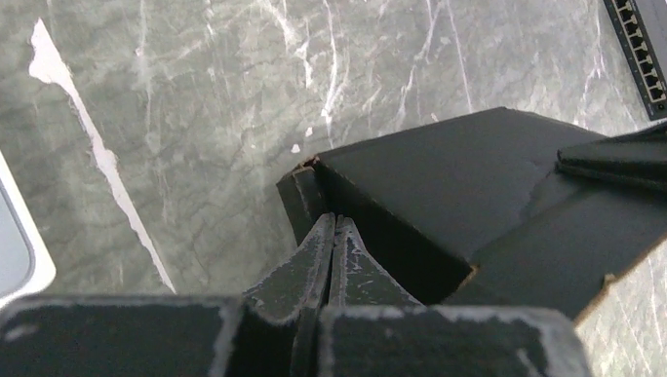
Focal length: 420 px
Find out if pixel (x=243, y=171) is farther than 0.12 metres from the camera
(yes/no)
yes
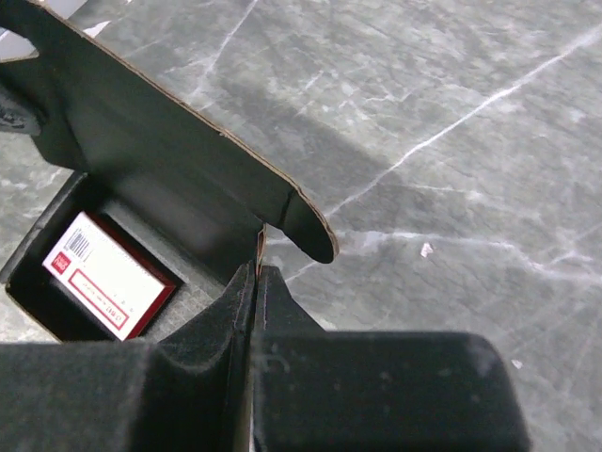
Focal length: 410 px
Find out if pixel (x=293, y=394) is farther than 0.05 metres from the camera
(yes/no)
no
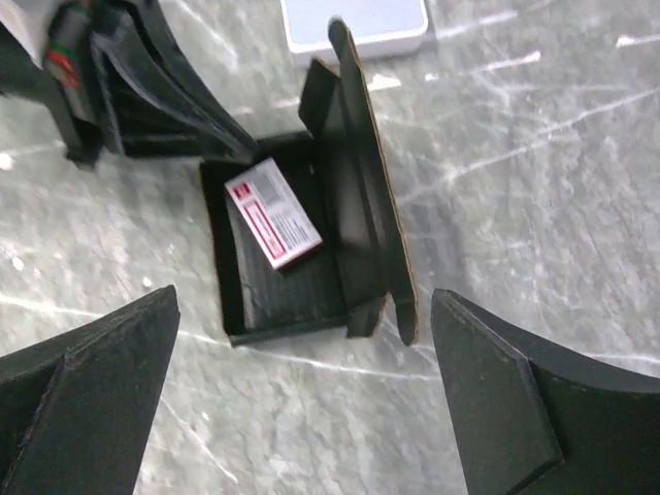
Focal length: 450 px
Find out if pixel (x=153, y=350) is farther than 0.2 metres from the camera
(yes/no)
no
